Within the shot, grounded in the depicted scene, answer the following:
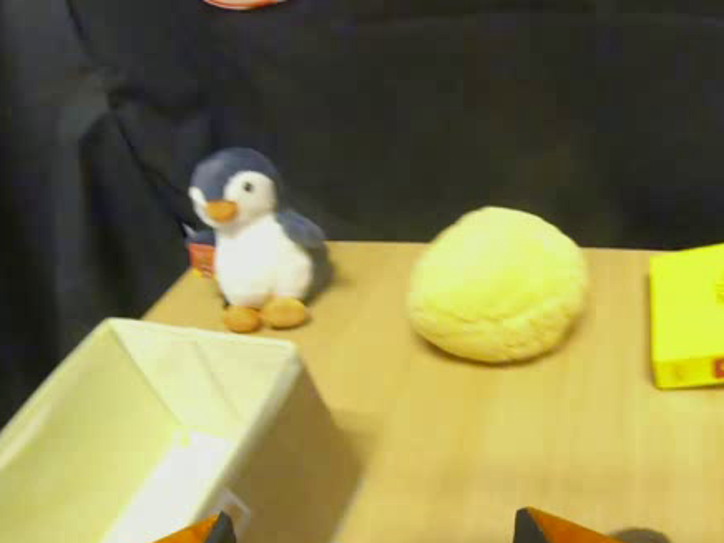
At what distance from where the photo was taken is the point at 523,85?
2.043 ft

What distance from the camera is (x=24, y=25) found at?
2.545ft

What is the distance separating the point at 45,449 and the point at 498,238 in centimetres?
43.2

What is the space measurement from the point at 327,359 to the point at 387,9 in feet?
1.670

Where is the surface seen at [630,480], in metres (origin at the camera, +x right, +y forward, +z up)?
(0.209, 0.357, -0.184)

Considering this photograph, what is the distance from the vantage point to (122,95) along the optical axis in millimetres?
899

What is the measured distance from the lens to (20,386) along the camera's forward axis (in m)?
0.881

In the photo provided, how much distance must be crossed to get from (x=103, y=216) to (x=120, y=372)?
2.127ft

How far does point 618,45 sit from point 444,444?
20.99 inches

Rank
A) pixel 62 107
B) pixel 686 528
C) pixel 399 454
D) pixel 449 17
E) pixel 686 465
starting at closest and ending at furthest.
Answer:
pixel 686 528, pixel 686 465, pixel 399 454, pixel 449 17, pixel 62 107

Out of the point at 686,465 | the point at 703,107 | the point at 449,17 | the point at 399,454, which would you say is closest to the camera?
the point at 686,465

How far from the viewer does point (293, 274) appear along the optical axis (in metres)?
0.607

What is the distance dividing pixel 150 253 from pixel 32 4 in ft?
2.067

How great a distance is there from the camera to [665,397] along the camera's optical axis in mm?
415

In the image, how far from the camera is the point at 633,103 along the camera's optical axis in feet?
1.868

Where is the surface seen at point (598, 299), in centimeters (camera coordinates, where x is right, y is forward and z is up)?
(25.3, 54.5, -3.2)

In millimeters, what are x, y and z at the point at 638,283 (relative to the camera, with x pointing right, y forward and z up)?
(305, 547, -11)

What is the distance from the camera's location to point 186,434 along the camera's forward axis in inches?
18.95

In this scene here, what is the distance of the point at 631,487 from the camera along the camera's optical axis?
1.155 ft

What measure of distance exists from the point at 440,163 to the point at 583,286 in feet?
1.169

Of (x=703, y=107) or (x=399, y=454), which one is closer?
(x=399, y=454)

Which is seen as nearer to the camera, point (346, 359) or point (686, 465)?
point (686, 465)

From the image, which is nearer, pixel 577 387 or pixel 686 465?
pixel 686 465
